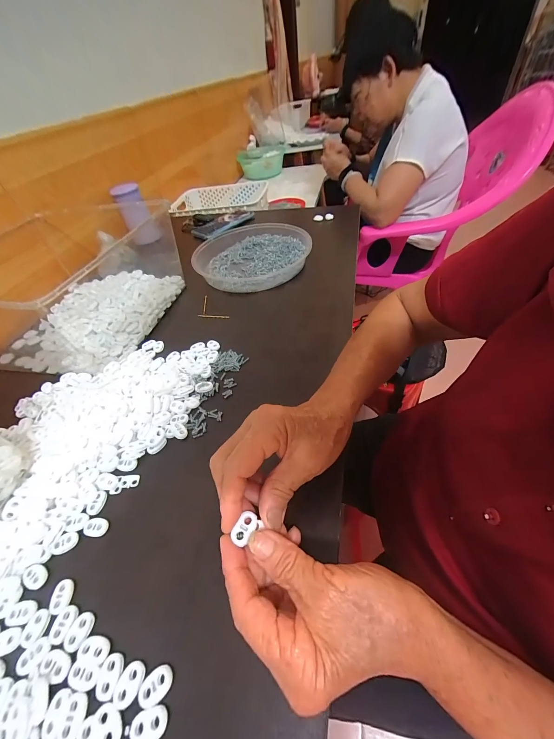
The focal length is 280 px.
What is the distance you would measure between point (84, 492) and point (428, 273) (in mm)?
1238

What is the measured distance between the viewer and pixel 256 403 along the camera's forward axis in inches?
13.59

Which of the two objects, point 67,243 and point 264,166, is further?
point 264,166

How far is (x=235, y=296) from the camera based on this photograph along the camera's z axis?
50.0 cm

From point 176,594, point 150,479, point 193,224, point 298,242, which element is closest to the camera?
point 176,594

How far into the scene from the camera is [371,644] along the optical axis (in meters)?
0.140

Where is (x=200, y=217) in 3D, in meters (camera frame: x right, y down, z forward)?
(-0.211, -0.421, 0.764)

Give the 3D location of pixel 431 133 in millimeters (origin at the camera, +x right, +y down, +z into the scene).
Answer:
(436, -668, 782)

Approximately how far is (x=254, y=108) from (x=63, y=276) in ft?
5.021

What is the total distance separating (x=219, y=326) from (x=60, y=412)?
0.770 ft

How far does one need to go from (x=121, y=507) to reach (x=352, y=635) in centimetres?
23.4

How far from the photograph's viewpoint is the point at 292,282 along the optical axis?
20.03 inches

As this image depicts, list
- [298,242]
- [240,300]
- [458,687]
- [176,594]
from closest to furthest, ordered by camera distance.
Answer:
[458,687], [176,594], [240,300], [298,242]

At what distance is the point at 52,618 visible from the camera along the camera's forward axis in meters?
0.218

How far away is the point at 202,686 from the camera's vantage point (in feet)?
0.619

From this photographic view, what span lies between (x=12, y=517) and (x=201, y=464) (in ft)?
0.584

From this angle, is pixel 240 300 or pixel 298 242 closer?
pixel 240 300

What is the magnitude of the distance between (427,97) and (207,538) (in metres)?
1.173

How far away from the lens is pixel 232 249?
0.615 m

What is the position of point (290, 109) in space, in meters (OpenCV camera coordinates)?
(0.093, -1.756, 1.865)

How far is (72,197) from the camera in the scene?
0.608m

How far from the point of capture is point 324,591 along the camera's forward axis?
15.1cm

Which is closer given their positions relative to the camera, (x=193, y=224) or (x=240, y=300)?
(x=240, y=300)
